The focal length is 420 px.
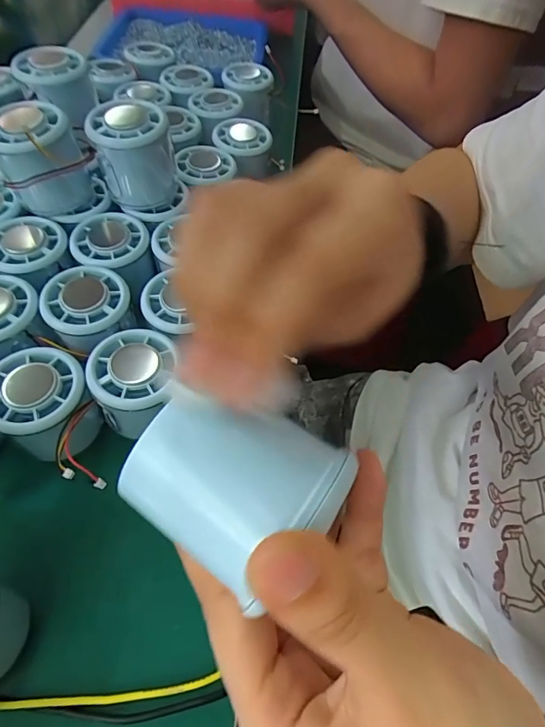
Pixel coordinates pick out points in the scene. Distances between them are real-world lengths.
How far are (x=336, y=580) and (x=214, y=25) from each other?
30.20 inches

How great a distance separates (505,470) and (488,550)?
0.052 metres

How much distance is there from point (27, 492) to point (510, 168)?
375 mm

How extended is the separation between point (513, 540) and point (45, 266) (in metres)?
0.361

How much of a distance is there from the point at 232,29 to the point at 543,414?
0.682 meters

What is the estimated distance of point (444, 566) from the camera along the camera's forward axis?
1.041 feet

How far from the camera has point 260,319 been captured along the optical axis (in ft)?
0.388

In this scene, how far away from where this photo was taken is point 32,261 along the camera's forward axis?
0.303 m

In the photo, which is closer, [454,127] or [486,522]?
[486,522]

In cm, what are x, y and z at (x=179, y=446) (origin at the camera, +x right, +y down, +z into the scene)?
(-2.6, 2.3, 11.9)

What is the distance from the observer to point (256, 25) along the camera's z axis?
603mm

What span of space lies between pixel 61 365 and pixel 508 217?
30.4 centimetres

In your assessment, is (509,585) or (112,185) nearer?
(509,585)

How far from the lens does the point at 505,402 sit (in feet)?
0.918

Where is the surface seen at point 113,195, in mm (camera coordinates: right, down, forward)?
(-122, -130, 327)

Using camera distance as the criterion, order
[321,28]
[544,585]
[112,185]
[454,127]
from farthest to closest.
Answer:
[321,28]
[454,127]
[112,185]
[544,585]

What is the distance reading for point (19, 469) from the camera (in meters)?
0.279

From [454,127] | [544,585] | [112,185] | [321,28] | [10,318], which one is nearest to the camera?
[544,585]

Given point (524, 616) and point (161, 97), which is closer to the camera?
point (524, 616)

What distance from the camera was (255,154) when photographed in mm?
396

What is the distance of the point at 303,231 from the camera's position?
0.129m

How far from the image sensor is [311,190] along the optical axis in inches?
5.29

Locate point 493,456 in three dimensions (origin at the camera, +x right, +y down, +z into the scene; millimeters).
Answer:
(154, 65, 296)
